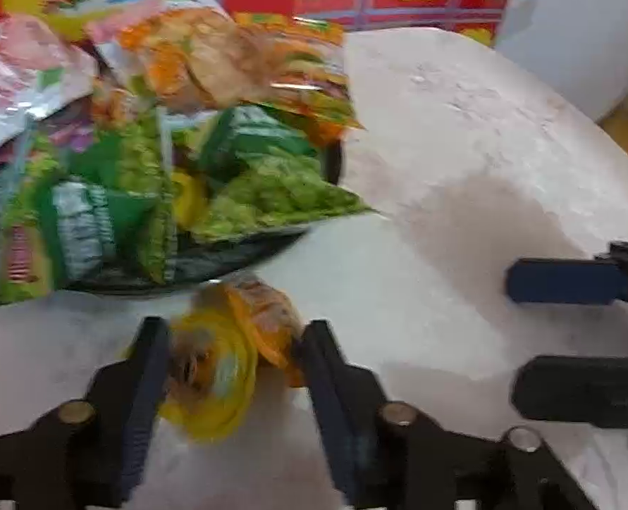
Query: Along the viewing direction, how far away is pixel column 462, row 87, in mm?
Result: 287 mm
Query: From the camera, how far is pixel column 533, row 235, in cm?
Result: 20.4 cm
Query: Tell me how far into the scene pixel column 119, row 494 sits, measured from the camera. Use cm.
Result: 6.1 cm
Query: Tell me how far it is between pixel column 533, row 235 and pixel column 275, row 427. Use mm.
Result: 161 mm
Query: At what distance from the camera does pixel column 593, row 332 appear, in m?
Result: 0.173 m
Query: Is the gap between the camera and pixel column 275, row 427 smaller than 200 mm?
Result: Yes
